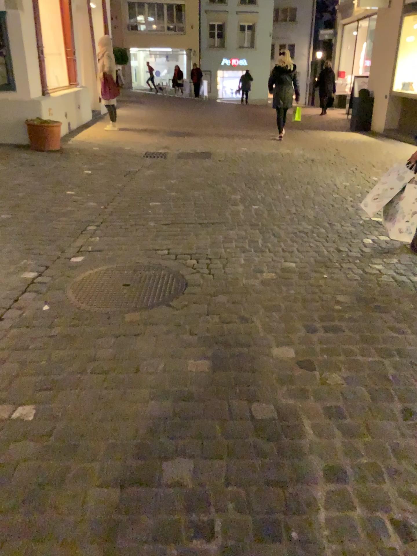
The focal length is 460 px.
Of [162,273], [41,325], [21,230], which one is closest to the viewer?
[41,325]

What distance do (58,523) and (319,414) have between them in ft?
3.28

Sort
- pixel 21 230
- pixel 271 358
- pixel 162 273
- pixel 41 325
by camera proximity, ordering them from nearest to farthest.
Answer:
pixel 271 358, pixel 41 325, pixel 162 273, pixel 21 230

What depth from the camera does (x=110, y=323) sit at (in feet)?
8.06

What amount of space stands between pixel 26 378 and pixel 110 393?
0.40 m

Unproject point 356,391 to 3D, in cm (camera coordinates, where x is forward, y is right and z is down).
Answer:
(195, 62, 50)

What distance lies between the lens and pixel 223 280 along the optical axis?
2.94m

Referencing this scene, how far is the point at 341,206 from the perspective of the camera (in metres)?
4.64

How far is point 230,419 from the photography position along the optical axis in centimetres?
179

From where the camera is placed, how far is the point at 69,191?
490 cm

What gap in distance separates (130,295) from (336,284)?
4.15 ft

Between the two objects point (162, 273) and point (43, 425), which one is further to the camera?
point (162, 273)

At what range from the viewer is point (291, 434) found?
5.63 ft

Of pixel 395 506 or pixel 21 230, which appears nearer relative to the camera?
pixel 395 506

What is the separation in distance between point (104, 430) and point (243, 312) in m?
1.07

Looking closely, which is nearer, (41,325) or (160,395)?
(160,395)

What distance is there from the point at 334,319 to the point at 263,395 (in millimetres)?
761

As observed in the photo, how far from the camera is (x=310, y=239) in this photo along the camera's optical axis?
3.67m

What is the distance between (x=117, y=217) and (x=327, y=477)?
3.14 meters

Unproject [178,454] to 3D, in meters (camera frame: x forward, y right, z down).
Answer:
(1.62, -0.10, 0.64)

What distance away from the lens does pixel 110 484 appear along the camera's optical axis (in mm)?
1507

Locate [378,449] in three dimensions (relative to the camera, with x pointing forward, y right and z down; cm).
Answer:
(164, 60, 63)

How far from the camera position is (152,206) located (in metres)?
4.50
